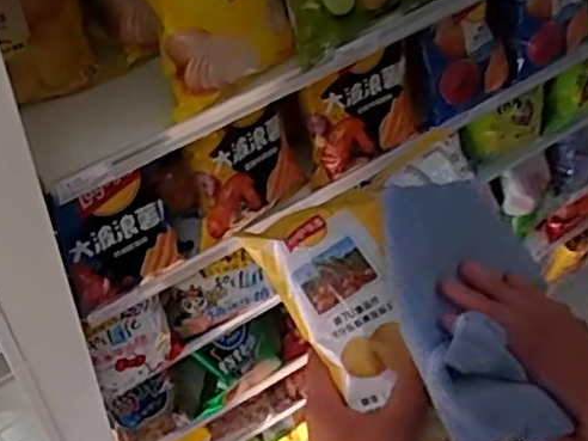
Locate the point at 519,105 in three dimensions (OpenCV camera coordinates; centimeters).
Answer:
(30.5, -16.3, 108.6)

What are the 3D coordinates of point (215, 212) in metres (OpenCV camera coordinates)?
(-0.085, -0.009, 0.766)

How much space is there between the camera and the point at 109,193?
676 millimetres

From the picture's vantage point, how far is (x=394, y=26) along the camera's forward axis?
0.71 metres

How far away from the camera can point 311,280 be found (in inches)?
19.19

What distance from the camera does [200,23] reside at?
58.1 cm

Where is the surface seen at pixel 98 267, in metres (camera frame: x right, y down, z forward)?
(-0.190, 0.046, 0.687)

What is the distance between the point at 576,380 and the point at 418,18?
38.6 cm

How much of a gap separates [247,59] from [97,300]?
286mm

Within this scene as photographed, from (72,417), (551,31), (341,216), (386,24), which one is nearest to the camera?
(341,216)

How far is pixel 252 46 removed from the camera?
62.7cm

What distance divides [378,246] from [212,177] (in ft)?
0.97

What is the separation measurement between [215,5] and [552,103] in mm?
738

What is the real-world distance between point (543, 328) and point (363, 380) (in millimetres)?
109

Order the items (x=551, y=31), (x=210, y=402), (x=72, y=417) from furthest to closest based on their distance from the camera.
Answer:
(x=210, y=402) → (x=551, y=31) → (x=72, y=417)

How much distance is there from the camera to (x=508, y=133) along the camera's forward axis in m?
1.12

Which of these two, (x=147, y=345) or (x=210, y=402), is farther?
(x=210, y=402)

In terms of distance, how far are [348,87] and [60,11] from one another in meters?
0.35

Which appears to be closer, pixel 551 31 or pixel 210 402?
pixel 551 31

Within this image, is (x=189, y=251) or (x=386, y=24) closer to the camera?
(x=386, y=24)

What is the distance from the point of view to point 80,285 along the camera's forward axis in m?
0.69

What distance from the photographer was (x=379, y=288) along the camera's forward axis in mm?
485

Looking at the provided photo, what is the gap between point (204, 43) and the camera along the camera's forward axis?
571mm
